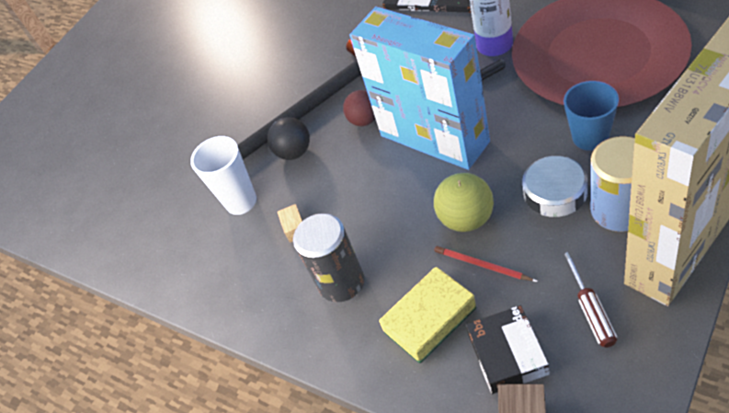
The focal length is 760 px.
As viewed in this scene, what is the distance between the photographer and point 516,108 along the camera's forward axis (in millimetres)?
1169

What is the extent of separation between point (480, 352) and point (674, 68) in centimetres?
53.9

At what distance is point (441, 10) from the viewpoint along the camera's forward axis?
134.2 cm

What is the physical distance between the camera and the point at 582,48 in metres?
1.21

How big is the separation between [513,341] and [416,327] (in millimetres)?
118

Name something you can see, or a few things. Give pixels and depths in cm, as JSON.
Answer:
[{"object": "screwdriver", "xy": [594, 312], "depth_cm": 91.8}, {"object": "cup", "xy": [227, 178], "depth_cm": 109.2}, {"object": "sponge", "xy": [428, 315], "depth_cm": 95.2}, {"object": "pencil", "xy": [483, 263], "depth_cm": 100.8}]

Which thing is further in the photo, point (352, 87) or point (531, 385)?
point (352, 87)

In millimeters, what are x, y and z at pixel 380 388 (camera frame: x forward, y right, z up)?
(944, 19, -225)

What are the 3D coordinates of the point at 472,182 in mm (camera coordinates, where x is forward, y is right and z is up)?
(1012, 144, 32)

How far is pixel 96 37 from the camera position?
5.054 feet

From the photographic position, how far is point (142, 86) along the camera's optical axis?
1.41m

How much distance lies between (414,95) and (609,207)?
11.80 inches

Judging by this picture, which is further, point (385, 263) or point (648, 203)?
point (385, 263)

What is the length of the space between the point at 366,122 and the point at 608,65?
0.38 metres

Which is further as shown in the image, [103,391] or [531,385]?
[103,391]

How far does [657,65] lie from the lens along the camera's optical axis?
3.748 ft

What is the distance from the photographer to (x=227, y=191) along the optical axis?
111.5 centimetres

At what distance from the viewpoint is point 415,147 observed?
1.16 meters
